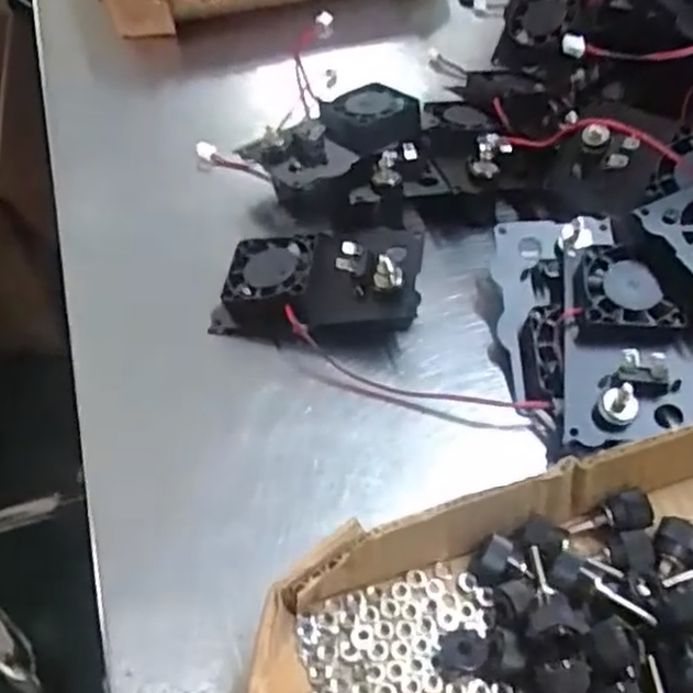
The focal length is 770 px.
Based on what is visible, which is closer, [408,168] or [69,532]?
[408,168]

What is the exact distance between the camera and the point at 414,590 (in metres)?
0.262

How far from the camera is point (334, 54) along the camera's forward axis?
1.609 ft

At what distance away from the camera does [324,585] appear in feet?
0.839

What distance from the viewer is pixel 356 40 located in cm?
49.3

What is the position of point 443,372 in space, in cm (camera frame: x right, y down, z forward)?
(4.1, 1.1, 32.7)

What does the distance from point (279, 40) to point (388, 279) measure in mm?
238

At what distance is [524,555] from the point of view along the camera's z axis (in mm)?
258

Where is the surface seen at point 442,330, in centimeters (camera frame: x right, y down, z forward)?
(4.3, -0.7, 34.4)

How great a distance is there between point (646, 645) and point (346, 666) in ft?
0.317

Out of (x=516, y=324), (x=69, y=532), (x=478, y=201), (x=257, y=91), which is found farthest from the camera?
(x=69, y=532)

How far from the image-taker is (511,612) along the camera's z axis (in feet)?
0.800

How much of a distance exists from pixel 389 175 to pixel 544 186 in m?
0.073

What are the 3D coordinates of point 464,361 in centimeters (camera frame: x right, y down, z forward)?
(5.1, 0.7, 32.9)

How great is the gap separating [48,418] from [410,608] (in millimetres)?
1117

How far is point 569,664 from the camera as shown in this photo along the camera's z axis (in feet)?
0.719

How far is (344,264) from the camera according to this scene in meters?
0.334

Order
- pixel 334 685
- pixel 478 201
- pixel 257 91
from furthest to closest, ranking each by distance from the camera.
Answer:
1. pixel 257 91
2. pixel 478 201
3. pixel 334 685

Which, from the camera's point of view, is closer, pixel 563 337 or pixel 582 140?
pixel 563 337

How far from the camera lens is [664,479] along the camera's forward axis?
0.274 m

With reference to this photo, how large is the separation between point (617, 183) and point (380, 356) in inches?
5.17

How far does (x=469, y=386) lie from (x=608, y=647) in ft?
0.398

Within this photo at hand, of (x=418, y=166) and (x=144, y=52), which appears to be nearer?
(x=418, y=166)
